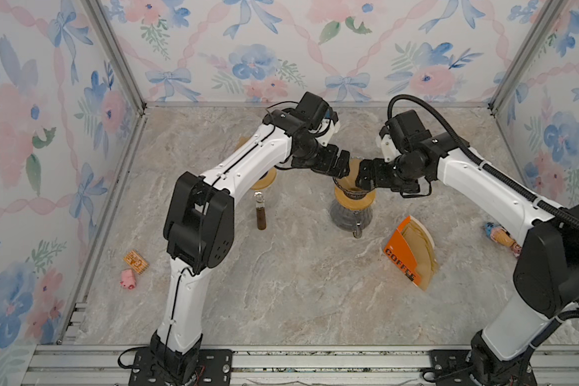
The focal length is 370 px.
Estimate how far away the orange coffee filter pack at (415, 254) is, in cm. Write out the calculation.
True size ≈ 10.8 cm
Opposite edges: (399, 271), (431, 238)
Size in the image = √((431 − 399)² + (271 − 238)²) = 46 px
Distance from the camera = focal length × true size ÷ size in the image = 370 × 10.8 ÷ 46 = 86.9 cm
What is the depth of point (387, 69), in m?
1.186
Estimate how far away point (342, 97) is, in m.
1.279
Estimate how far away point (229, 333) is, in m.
0.803
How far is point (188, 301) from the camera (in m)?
0.597
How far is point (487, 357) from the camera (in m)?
0.664
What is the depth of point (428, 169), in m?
0.655
